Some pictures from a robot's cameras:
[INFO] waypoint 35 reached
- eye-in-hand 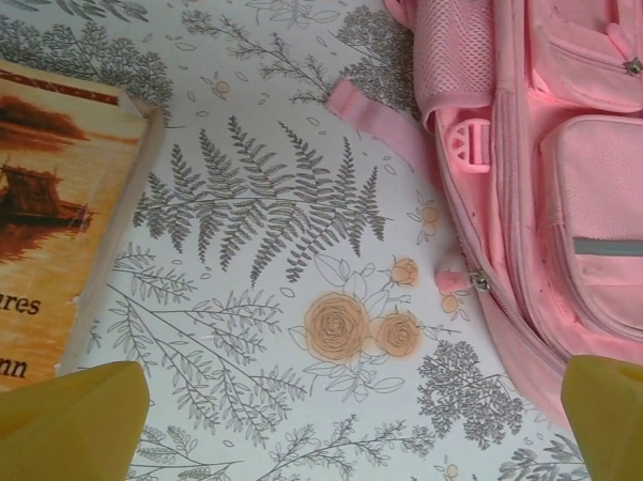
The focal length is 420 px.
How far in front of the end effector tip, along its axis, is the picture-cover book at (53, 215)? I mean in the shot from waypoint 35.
9.6 cm

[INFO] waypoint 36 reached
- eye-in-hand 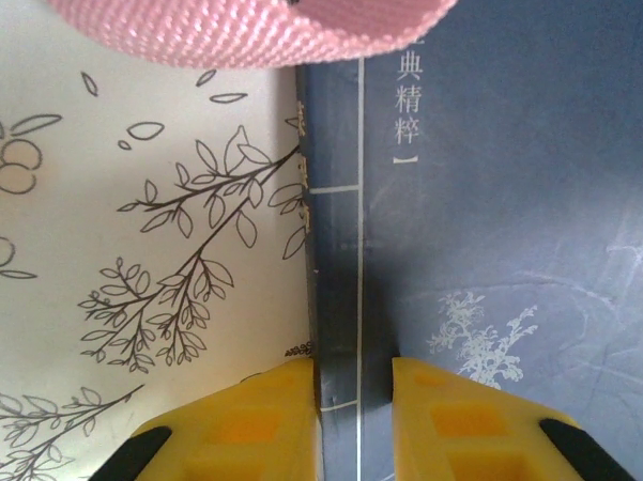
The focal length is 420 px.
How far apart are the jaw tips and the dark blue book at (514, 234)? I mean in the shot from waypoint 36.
4.7 cm

